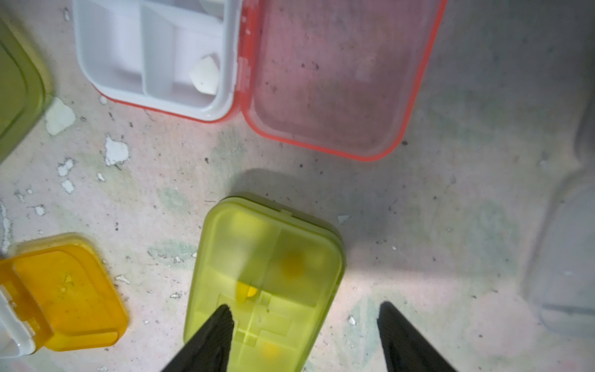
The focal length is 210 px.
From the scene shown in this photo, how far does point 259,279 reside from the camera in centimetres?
10.0

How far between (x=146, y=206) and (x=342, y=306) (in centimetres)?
12.7

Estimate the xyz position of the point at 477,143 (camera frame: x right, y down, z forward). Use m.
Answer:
(0.080, -0.020, 0.094)

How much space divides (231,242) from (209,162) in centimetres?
4.2

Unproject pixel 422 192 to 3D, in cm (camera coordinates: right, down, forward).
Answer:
(6.0, 0.0, 10.2)

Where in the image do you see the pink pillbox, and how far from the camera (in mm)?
(154, 55), 84 mm

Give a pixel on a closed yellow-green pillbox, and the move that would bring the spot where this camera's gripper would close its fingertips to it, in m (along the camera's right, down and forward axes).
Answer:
[267,274], offset (-0.016, -0.014, 0.004)

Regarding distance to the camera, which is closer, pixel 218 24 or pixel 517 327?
pixel 218 24

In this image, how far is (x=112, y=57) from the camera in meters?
0.097

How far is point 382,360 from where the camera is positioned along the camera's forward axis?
132 mm

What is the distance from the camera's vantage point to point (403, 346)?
71 millimetres

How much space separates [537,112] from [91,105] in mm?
212

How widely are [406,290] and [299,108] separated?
10.8cm

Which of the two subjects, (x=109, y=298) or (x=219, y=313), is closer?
(x=219, y=313)

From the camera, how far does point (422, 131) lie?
0.313 ft

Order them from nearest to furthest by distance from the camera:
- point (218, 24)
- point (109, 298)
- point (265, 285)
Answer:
point (218, 24)
point (265, 285)
point (109, 298)

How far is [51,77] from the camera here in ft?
0.355

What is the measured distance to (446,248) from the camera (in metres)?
0.108

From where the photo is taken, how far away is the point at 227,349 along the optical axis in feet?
0.294
